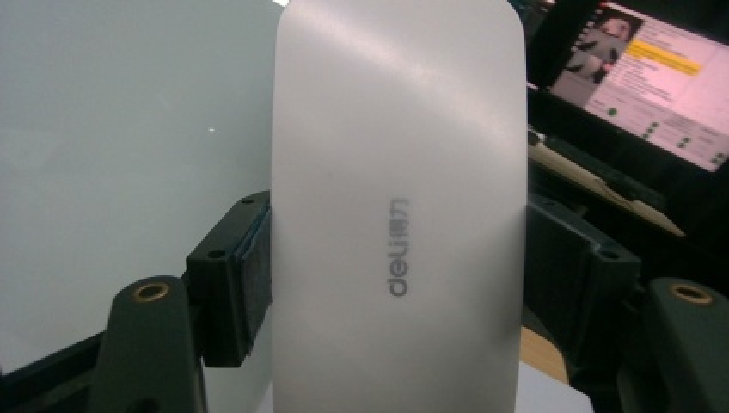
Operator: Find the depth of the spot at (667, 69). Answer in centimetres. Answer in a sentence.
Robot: The z-distance from the camera to the spot at (667, 69) is 121.6 centimetres.
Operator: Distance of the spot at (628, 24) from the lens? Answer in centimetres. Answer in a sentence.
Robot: The spot at (628, 24) sits 125.3 centimetres from the camera.
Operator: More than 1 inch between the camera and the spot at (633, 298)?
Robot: yes
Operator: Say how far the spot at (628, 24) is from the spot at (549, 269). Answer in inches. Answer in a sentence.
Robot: The actual distance between the spot at (628, 24) and the spot at (549, 269) is close to 62.1 inches.
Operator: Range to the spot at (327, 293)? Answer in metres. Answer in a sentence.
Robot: Looking through the camera, the spot at (327, 293) is about 0.089 metres away.
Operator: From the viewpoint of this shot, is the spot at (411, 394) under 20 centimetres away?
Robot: yes
